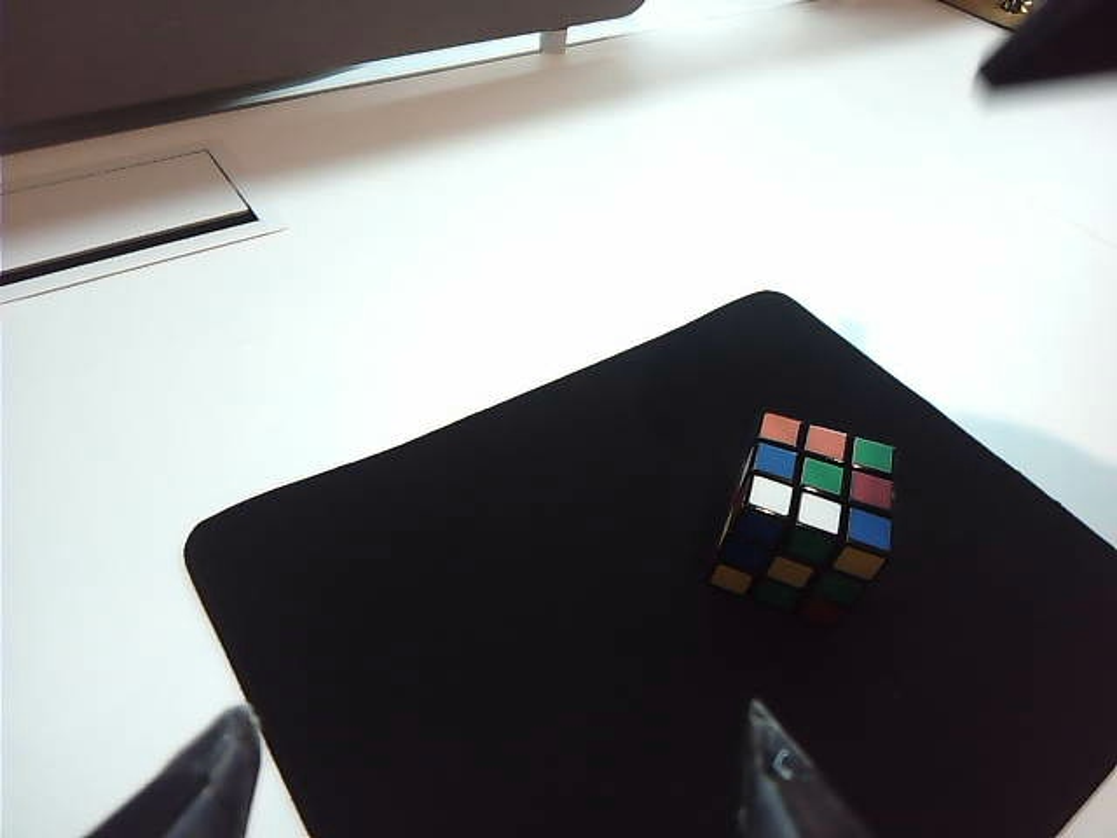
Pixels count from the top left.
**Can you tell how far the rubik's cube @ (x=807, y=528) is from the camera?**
30.0 centimeters

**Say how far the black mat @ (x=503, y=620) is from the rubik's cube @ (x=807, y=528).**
12.6 centimeters

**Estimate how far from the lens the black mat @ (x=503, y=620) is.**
32.4 centimeters

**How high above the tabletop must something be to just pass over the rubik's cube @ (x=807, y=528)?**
6.2 centimeters

